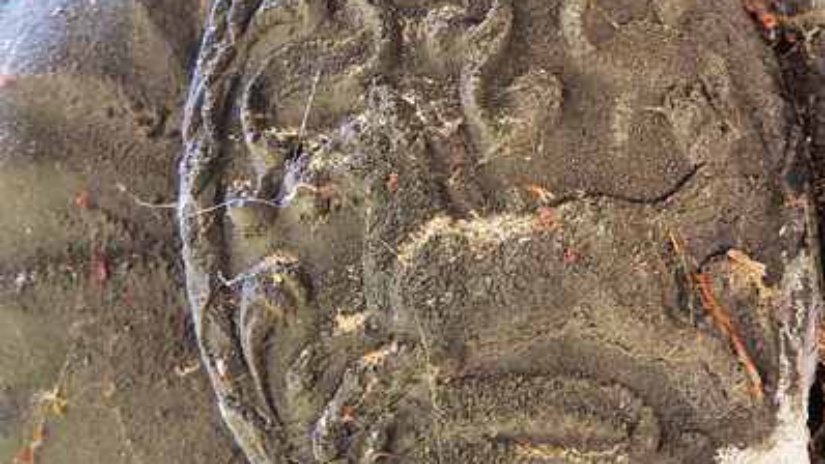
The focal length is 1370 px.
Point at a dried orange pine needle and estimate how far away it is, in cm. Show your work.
Pixel: (730, 332)
Edges: (697, 274), (761, 396)
Size in pixels = sqrt((761 - 697)**2 + (396 - 274)**2) = 138 px
Physical size ~ 3.2 cm
Distance from the camera = focal length * physical size / size in pixels = 1370 * 3.2 / 138 = 31.8 cm
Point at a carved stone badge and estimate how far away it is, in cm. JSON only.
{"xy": [500, 241], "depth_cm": 31.7}
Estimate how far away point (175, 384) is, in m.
0.401
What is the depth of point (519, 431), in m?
0.320
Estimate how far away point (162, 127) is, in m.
0.403
